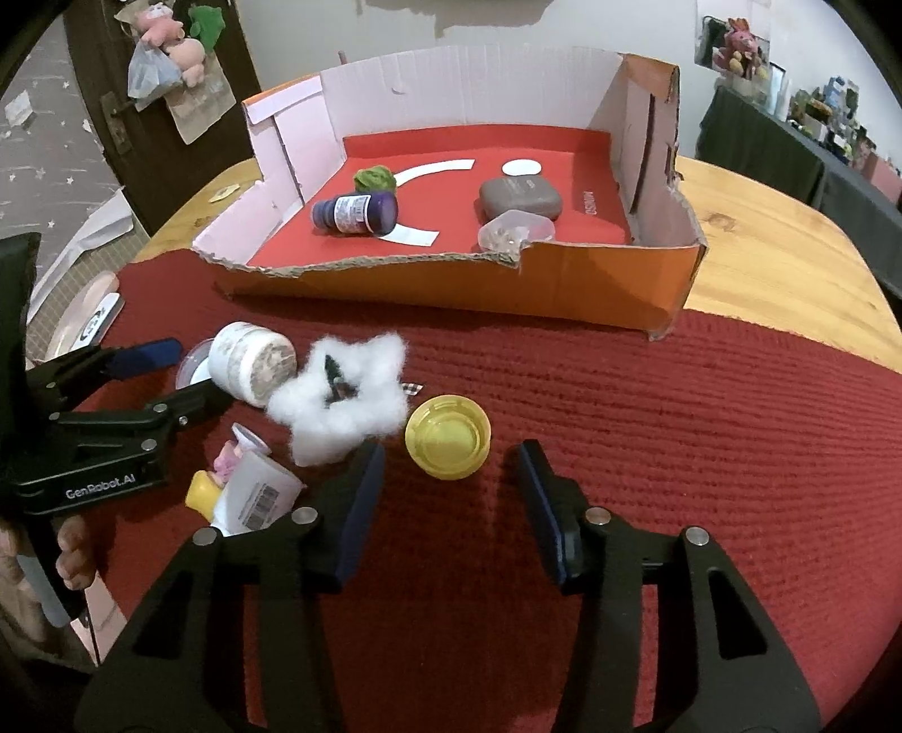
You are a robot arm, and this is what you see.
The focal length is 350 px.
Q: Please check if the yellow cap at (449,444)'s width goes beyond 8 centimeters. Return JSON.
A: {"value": false}
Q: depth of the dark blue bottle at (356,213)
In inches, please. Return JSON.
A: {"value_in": 7.7}
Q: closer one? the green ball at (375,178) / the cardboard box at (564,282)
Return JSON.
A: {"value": "cardboard box"}
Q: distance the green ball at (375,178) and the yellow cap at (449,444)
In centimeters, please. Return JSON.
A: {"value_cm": 18.3}
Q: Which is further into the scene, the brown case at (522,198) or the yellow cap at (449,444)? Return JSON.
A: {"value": "brown case"}
